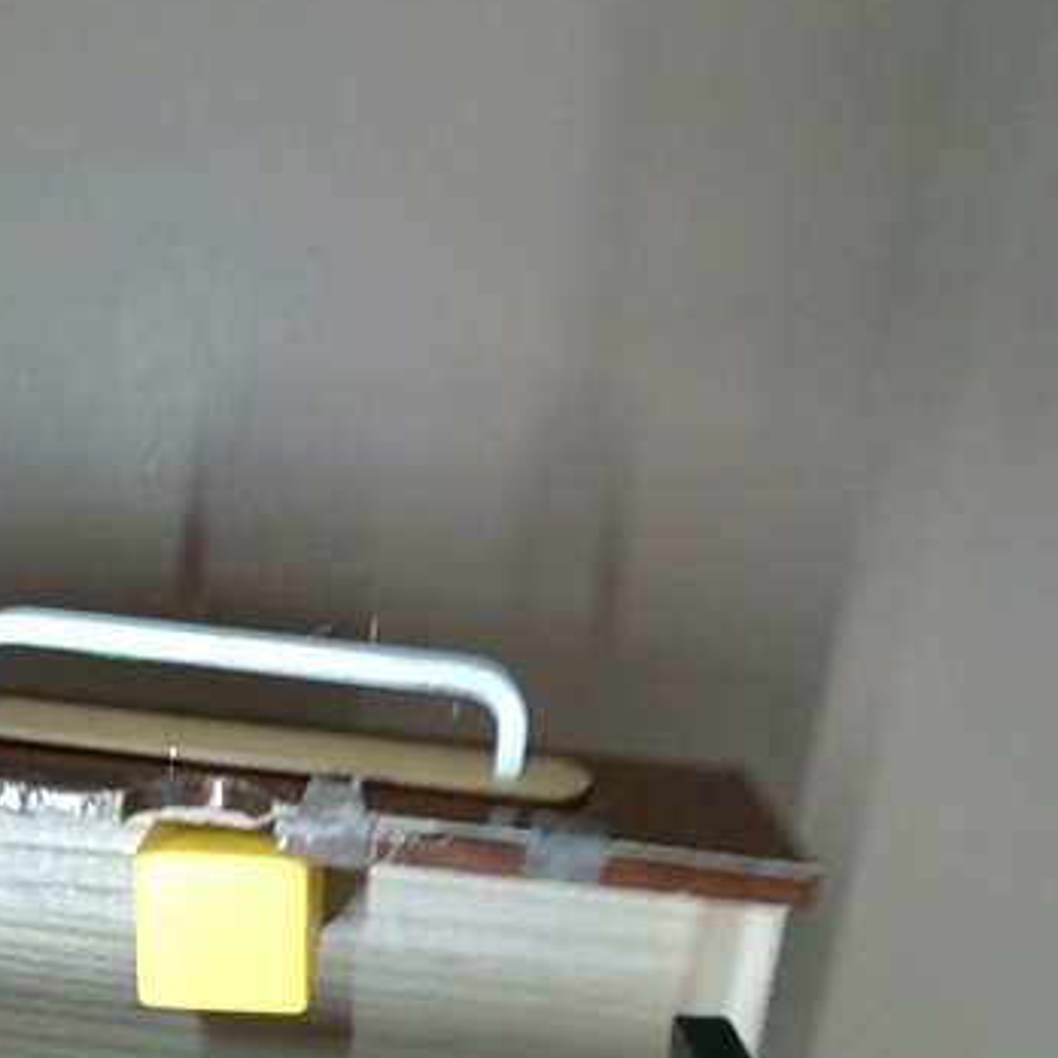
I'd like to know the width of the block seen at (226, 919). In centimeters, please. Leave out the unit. 5.4
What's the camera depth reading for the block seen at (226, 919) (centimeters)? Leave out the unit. 33.5
